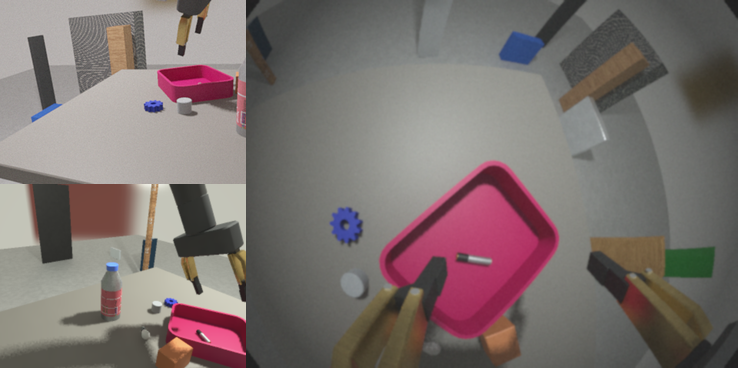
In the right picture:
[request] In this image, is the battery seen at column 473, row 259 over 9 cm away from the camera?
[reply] yep
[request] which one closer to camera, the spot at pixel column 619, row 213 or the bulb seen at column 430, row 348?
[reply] bulb seen at column 430, row 348
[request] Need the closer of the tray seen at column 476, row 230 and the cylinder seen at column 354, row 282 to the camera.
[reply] cylinder
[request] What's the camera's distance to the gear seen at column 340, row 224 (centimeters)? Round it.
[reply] 16
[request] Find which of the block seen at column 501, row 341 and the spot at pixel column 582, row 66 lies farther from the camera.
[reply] spot at pixel column 582, row 66
